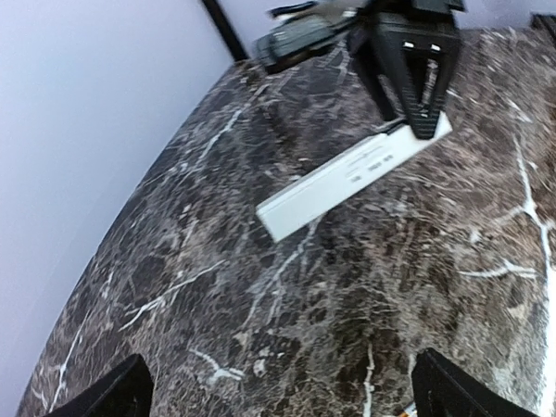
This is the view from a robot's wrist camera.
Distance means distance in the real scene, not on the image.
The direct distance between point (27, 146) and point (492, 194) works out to 63 centimetres.
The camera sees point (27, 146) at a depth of 39 centimetres.
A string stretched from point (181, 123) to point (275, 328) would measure 53 centimetres.
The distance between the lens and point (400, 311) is 24 centimetres.
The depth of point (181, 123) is 67 centimetres.
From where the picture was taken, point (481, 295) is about 22 centimetres away.
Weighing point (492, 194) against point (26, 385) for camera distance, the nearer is point (492, 194).
